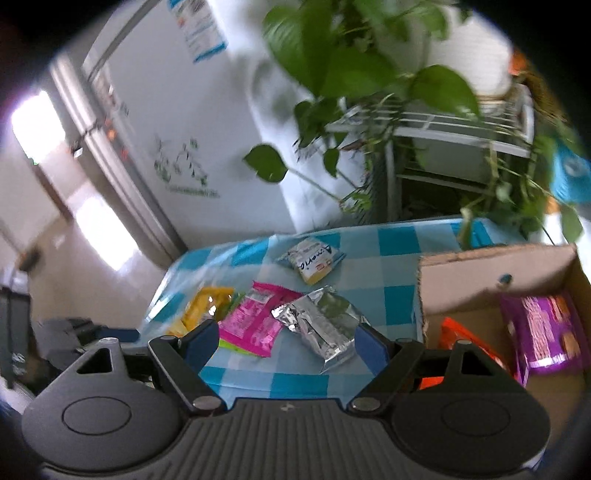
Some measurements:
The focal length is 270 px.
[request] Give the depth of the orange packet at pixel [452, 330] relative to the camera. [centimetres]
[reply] ~19.4 centimetres
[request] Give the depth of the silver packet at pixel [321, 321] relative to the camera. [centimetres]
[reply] ~25.6 centimetres
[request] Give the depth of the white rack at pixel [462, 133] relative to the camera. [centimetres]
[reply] ~21.0 centimetres
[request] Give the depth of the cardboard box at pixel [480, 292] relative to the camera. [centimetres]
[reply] ~21.2 centimetres
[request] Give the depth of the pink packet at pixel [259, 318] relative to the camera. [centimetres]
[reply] ~28.8 centimetres
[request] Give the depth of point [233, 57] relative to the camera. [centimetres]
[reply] ~24.4 centimetres
